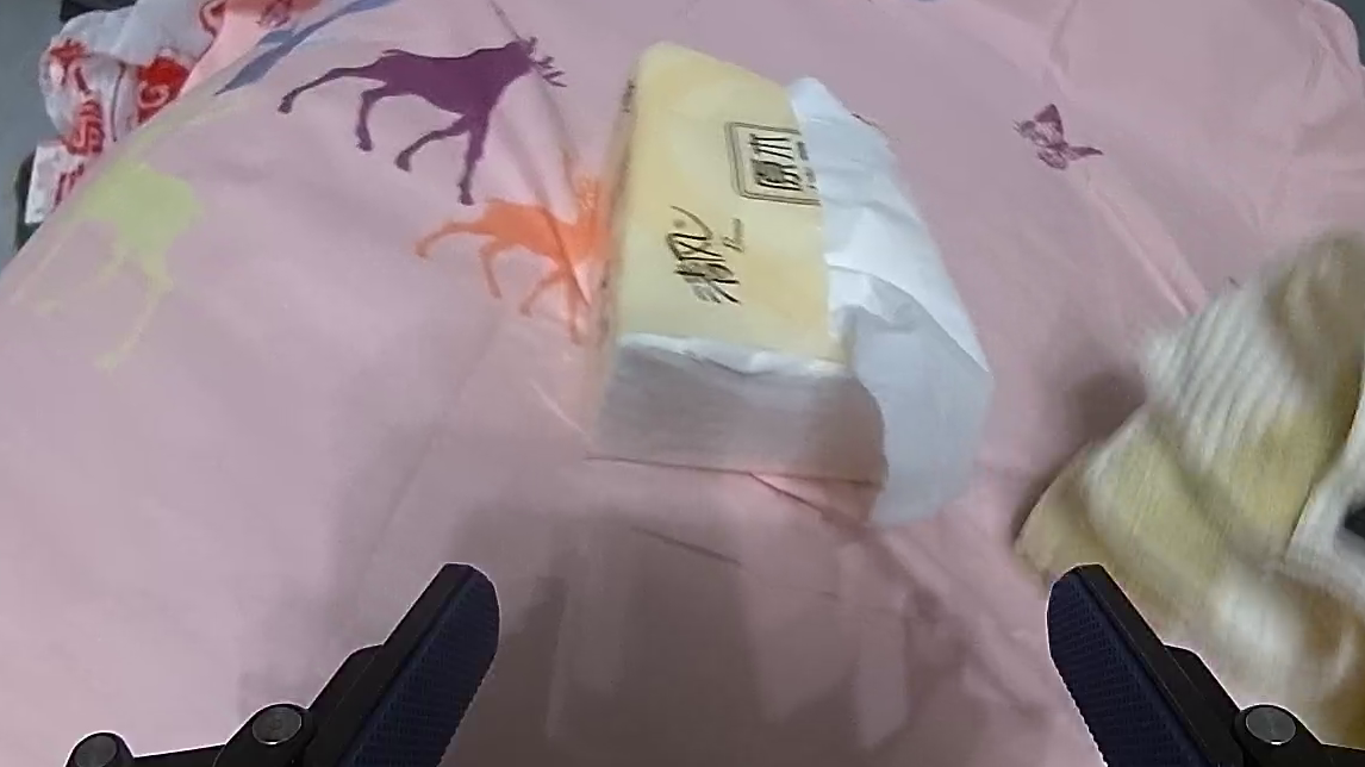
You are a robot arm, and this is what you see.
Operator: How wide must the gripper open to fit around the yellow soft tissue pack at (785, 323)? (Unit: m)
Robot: 0.089 metres
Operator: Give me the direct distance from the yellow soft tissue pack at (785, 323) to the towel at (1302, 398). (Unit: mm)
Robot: 133 millimetres
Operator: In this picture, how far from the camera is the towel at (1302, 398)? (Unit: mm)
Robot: 152 millimetres
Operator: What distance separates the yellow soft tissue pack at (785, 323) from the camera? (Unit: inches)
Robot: 6.2 inches
